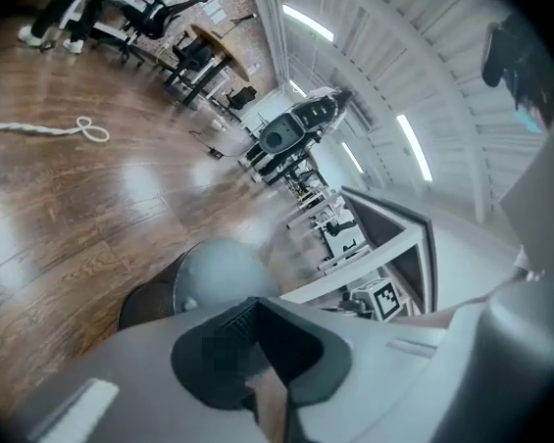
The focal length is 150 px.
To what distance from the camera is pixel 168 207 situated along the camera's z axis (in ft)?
1.430

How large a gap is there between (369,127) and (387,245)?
394.1 centimetres

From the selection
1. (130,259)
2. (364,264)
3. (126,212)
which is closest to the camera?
(130,259)

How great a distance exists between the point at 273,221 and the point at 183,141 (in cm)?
93.2

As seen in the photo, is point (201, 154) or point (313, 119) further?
point (313, 119)

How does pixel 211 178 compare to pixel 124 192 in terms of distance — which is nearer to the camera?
pixel 124 192

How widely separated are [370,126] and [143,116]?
428.4 centimetres

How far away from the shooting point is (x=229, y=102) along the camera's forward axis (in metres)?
3.467

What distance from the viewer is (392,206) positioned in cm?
65.5

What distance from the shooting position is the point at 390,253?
489 mm

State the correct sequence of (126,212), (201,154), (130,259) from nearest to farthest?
(130,259)
(126,212)
(201,154)

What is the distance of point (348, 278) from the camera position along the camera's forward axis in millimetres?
546

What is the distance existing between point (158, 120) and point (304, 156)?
163.4 centimetres

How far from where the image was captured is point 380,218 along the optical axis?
78.4 cm

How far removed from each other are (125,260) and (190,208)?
0.333 metres

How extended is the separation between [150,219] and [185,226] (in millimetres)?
127

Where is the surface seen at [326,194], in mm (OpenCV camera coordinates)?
(1158, -637, 3435)

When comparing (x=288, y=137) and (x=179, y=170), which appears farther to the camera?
(x=288, y=137)

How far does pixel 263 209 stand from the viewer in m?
1.284

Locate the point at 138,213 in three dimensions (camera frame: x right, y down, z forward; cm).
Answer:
(-39.8, -2.9, 32.5)

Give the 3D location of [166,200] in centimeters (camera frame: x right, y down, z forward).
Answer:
(-39.1, -8.0, 44.2)

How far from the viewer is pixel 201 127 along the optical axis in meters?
1.194

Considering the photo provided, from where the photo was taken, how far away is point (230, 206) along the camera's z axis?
0.826 metres
